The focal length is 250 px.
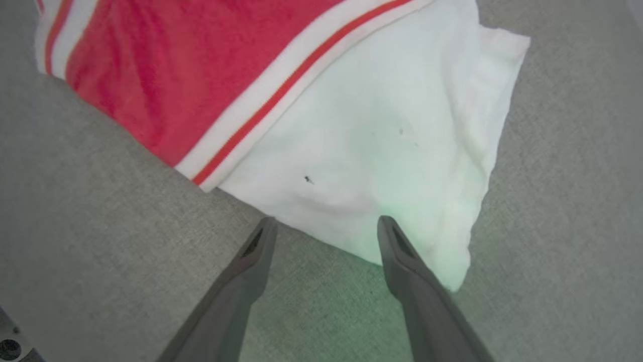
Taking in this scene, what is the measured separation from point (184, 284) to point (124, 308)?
33 mm

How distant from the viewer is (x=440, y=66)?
13.1 centimetres

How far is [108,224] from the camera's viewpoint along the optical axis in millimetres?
119

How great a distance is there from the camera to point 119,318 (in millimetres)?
122

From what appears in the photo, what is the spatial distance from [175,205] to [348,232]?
0.088 metres

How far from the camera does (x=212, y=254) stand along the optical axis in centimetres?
12.6

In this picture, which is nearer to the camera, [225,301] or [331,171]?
[225,301]

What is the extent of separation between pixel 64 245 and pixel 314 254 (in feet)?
0.407

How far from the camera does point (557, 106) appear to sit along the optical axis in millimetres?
165

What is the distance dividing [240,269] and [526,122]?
189 mm

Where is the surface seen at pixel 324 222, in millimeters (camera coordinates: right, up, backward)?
(2, -23, -129)

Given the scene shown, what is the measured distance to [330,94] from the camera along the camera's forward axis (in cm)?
12.8

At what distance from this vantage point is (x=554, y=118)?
163 millimetres

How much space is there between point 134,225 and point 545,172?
0.804 feet

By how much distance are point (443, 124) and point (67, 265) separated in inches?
8.13

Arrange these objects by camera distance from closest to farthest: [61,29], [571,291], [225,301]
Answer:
[225,301]
[61,29]
[571,291]

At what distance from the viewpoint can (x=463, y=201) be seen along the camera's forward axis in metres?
0.136

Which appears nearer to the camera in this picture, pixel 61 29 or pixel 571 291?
pixel 61 29

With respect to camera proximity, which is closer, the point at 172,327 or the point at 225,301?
the point at 225,301

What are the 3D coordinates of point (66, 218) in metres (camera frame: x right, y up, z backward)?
(-0.124, -0.019, -0.116)

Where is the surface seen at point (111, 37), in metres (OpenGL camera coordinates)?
(-0.097, 0.066, -0.111)

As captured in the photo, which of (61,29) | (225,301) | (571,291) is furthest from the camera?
(571,291)

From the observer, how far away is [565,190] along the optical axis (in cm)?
16.4
